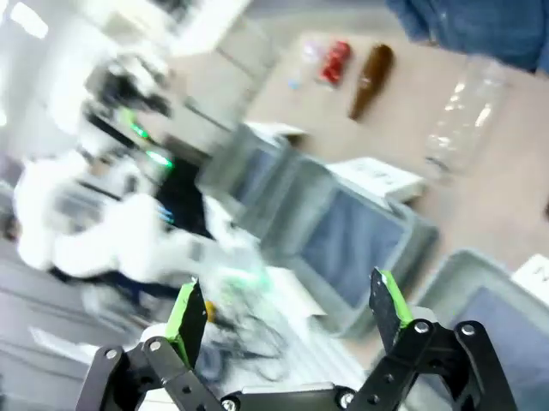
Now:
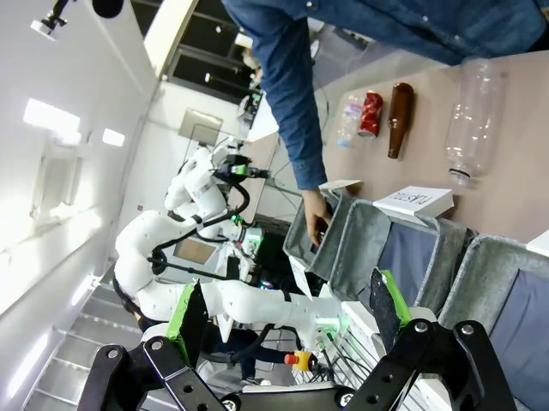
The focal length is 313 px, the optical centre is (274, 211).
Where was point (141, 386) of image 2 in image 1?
on the gripper
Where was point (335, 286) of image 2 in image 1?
[264, 246]
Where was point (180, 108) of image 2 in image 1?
[112, 8]
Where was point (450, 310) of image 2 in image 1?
hidden
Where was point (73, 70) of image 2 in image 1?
out of view
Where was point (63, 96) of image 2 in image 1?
out of view
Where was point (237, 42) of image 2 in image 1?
out of view
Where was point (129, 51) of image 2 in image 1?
out of view
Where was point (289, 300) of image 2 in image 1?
[198, 242]
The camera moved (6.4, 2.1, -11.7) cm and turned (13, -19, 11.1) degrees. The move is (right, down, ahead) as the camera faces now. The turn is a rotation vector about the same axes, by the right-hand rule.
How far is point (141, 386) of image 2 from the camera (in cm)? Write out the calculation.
Match in image 1: it moves with the camera, so can't triangulate
Depth: about 8.7 cm
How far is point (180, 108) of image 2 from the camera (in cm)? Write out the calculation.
Match in image 1: (112, 8)
Lens distortion: too large to triangulate
Depth: about 516.7 cm
